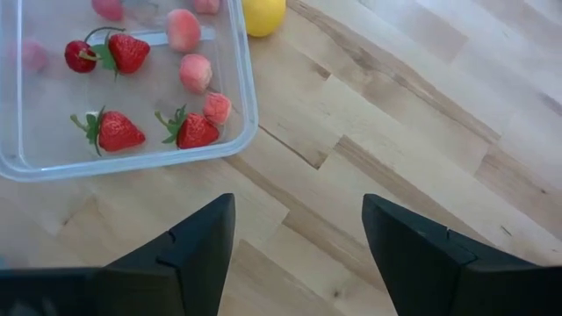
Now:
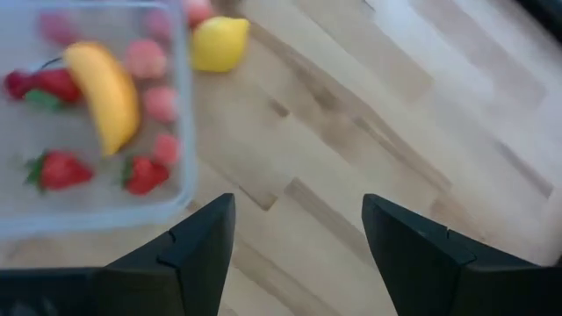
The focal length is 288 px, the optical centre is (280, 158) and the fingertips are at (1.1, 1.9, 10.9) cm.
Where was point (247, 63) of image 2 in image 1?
[285, 29]
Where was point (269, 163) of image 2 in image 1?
[316, 122]
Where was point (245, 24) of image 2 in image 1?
out of view
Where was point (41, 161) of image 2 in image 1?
[100, 118]
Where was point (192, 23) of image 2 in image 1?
out of view
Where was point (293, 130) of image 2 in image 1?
[336, 89]
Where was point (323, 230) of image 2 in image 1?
[375, 185]
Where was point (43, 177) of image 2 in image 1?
[101, 134]
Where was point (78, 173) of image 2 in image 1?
[132, 133]
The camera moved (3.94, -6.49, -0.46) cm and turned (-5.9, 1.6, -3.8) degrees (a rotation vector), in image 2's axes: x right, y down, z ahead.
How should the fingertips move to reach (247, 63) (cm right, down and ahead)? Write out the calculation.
Same point in image 1: (285, 29)
Lens distortion: small
Without the rotation = (285, 29) rotated by (5.9, -1.6, 3.8) degrees = (287, -8)
Shift in y = -8 − 63 = -71 px
Pixels from centre = -8 − 158 = -166 px
Depth = (focal length × move down − pixels from centre × move ahead) ÷ shift = (288 × (-6.49) − (-166) × (-0.46)) ÷ (-71) = (-1869.12 − 76.36) ÷ (-71) = -1945.48 ÷ (-71) = 27.4 cm
Right of the camera = (x − centre x) × depth ÷ focal length = (247 − 280) × 27.4 ÷ 288 = -3.1 cm
Down from the camera = (y − centre y) × depth ÷ focal length = (63 − 158) × 27.4 ÷ 288 = -9.0 cm
Offset = (right, down, depth) − fingertips = (-3.1, -9.0, 27.4) − (1.1, 1.9, 10.9) = (-4.2, -10.9, 16.5) cm
Between the fingers? no
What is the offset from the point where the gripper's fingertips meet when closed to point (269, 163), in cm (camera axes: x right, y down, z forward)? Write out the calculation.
Same point in image 1: (316, 122)
Lens distortion: small
Without the rotation = (316, 122) rotated by (5.9, -1.6, 3.8) degrees = (312, 94)
Shift in y = 94 − 163 = -69 px
Pixels from centre = 94 − 158 = -64 px
Depth = (focal length × move down − pixels from centre × move ahead) ÷ shift = (288 × (-6.49) − (-64) × (-0.46)) ÷ (-69) = (-1869.12 − 29.44) ÷ (-69) = -1898.56 ÷ (-69) = 27.5 cm
Right of the camera = (x − centre x) × depth ÷ focal length = (269 − 280) × 27.5 ÷ 288 = -1.1 cm
Down from the camera = (y − centre y) × depth ÷ focal length = (163 − 158) × 27.5 ÷ 288 = 0.5 cm
Offset = (right, down, depth) − fingertips = (-1.1, 0.5, 27.5) − (1.1, 1.9, 10.9) = (-2.2, -1.4, 16.6) cm
Between the fingers? no
